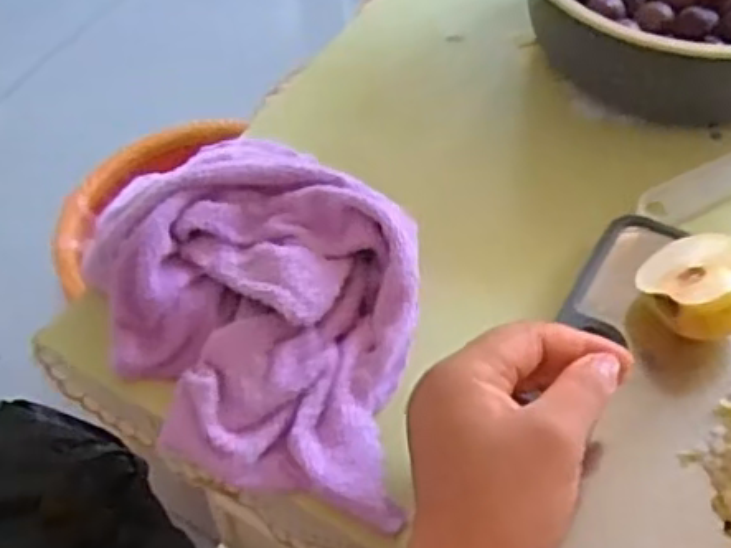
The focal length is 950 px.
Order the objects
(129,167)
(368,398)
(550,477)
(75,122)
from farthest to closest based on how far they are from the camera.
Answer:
(75,122) → (129,167) → (368,398) → (550,477)

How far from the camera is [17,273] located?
67.30 inches

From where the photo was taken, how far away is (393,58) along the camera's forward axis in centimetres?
63.9

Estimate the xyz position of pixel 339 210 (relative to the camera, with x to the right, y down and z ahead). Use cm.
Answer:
(-1.3, -3.2, 47.9)

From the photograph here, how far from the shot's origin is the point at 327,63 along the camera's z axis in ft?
2.098

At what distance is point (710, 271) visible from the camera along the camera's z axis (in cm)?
44.1

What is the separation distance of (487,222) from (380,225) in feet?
0.423

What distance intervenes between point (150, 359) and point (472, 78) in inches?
11.02

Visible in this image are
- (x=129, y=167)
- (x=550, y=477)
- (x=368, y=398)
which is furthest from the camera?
(x=129, y=167)

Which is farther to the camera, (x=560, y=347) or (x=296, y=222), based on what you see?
(x=296, y=222)

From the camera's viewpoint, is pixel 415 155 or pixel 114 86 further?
pixel 114 86

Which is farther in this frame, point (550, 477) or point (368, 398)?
point (368, 398)

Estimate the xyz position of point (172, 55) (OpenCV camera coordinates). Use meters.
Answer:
(-0.382, -0.433, 1.884)

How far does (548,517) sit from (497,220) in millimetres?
269

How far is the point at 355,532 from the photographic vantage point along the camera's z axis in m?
0.427

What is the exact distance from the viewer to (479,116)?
60.3cm

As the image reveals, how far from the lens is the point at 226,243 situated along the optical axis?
49.1 cm

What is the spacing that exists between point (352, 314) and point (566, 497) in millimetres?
169

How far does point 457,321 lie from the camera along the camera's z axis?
54.4 cm

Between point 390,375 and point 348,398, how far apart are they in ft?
0.078

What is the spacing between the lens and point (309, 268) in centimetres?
46.4

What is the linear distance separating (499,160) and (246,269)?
196 mm

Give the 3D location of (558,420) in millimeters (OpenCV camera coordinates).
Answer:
(71, 53, 346)
